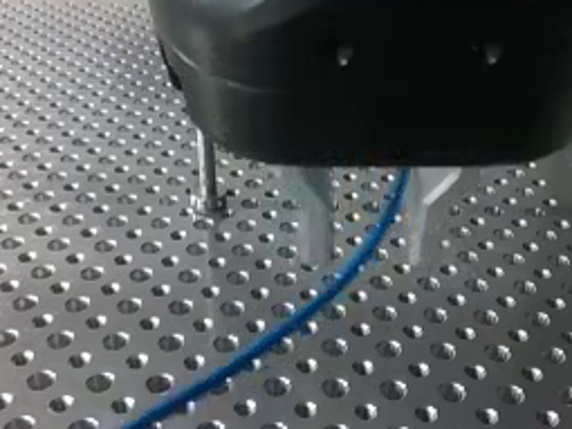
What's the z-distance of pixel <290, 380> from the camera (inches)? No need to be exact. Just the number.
9
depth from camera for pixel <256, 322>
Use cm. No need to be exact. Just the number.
26
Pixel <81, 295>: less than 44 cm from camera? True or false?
True.
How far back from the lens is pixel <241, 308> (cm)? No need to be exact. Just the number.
27
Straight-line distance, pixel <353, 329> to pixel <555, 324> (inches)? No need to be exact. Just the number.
3
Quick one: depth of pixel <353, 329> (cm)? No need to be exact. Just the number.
26
